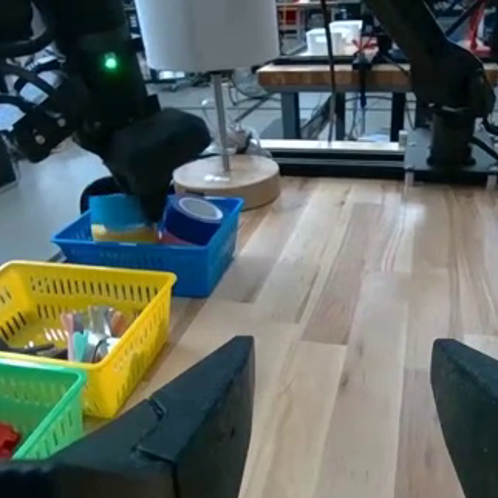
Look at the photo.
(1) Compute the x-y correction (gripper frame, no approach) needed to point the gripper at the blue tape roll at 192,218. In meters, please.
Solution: 0.110 to the left, then 0.046 down
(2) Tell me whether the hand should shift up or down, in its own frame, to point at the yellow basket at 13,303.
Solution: down
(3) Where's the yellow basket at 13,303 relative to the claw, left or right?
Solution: left
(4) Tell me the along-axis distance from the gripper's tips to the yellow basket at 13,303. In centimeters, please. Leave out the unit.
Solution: 28.2
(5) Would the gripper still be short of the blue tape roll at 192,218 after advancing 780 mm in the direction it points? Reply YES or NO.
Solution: NO
